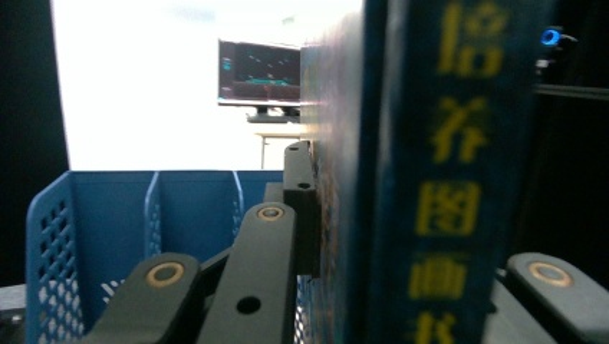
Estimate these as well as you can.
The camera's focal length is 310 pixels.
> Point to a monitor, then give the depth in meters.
(x=259, y=70), 1.8 m
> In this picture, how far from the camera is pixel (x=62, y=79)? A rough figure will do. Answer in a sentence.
The estimated depth of pixel (x=62, y=79) from the camera is 1.1 m.
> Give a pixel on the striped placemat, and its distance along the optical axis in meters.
No striped placemat in view, so I can't say.
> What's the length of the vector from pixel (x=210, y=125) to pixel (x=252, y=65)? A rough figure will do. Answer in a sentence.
The estimated distance from pixel (x=252, y=65) to pixel (x=210, y=125) is 0.4 m.
